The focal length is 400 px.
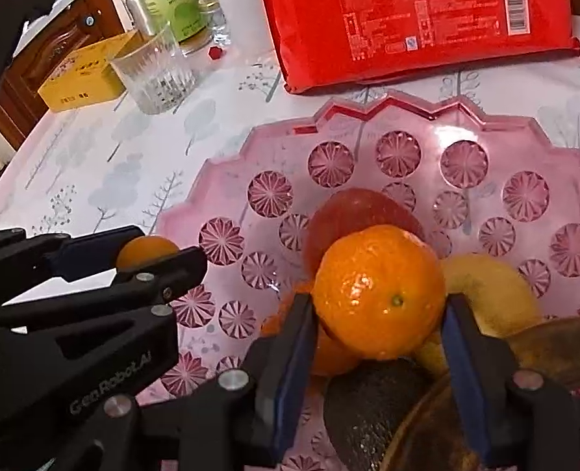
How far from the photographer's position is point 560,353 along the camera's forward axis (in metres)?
0.11

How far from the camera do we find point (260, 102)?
0.38 metres

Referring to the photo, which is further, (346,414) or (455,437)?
(346,414)

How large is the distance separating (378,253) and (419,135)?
0.487 ft

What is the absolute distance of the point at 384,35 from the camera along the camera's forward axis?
293 mm

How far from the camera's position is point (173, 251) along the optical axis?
0.18 meters

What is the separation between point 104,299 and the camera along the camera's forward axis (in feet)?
0.39

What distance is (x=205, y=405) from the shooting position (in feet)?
0.25

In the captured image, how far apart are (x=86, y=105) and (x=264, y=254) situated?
44.1 centimetres

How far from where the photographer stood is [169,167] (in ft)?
1.21

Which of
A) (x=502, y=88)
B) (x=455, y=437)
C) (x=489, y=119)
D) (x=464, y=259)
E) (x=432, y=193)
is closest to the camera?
(x=455, y=437)

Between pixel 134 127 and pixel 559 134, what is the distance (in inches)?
17.37

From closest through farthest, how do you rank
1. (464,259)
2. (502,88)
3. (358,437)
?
(358,437)
(464,259)
(502,88)

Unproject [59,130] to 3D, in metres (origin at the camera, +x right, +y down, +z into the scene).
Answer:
(-0.353, -0.141, 0.507)

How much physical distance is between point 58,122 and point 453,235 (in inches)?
22.68

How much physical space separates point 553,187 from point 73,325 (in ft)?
0.75

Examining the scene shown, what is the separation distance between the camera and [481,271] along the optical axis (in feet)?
0.53

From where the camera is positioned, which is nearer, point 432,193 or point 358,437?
point 358,437

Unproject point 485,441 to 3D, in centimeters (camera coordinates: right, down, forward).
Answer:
(3.6, 4.2, 6.4)

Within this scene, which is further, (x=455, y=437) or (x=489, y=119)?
(x=489, y=119)

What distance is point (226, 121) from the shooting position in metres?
0.38

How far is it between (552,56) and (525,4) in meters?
0.08

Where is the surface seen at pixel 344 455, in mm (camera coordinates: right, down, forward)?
(19, 99, 157)
